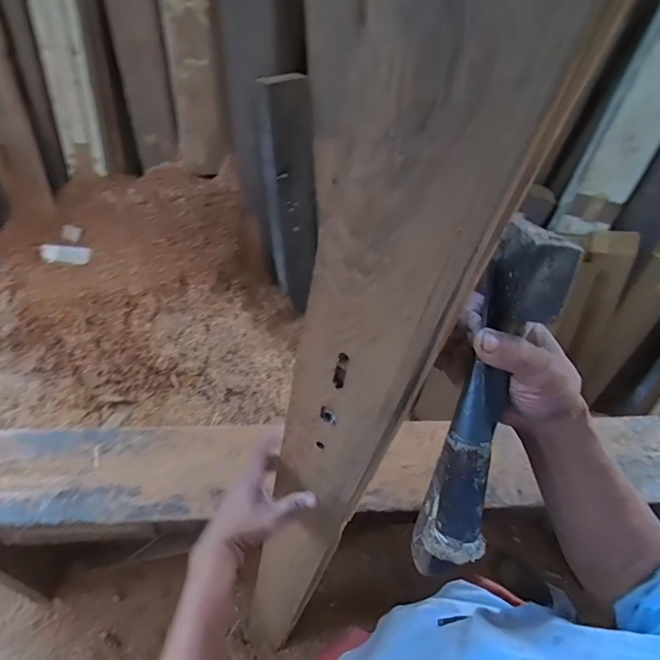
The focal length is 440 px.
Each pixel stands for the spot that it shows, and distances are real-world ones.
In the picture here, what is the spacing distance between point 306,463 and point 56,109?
1136 mm

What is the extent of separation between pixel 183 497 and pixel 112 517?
0.411ft

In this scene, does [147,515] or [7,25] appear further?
[7,25]

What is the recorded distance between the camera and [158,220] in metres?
1.211

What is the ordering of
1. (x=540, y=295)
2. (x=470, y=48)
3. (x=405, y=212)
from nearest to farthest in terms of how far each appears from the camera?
1. (x=470, y=48)
2. (x=405, y=212)
3. (x=540, y=295)

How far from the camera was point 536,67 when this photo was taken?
200mm

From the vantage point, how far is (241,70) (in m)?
1.037

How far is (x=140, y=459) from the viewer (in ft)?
2.791

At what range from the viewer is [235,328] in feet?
3.994

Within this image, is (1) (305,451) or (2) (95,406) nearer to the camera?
(1) (305,451)

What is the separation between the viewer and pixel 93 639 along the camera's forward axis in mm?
1208

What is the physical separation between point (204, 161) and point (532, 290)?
3.527ft

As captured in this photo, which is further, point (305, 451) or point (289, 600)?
point (289, 600)

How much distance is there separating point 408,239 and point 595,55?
13.1 cm

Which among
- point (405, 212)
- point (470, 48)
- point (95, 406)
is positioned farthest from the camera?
point (95, 406)

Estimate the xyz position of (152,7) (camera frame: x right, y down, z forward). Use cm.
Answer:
(-39.0, -70.9, 97.9)

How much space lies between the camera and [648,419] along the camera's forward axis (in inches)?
37.77

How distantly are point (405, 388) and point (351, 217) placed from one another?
0.153 metres

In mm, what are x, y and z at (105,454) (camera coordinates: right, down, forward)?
(-429, 238, 851)

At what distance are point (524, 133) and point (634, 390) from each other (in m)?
1.587

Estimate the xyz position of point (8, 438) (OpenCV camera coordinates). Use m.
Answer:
(-0.621, 0.209, 0.859)

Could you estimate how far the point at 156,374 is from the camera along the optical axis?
3.860 ft

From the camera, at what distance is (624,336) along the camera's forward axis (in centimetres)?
132.6
